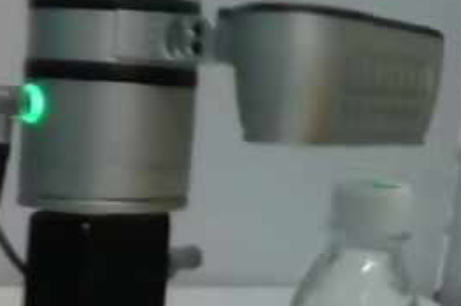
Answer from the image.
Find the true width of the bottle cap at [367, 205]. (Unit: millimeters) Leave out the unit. 20
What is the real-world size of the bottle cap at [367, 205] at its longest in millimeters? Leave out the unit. 31
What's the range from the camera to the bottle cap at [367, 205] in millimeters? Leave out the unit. 396
